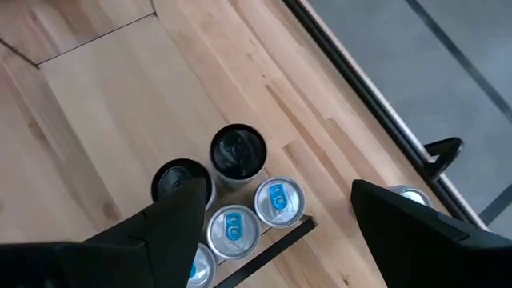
[request] What is the lateral distance, with direction, from the gripper tips to the black-topped can seen at 237,147?
[reply] Left: 3.3 centimeters.
[request] Would the black-topped can seen at 237,147 remain out ahead of the end effector after it moves 9 centimeters forward? Yes or no?
[reply] Yes.
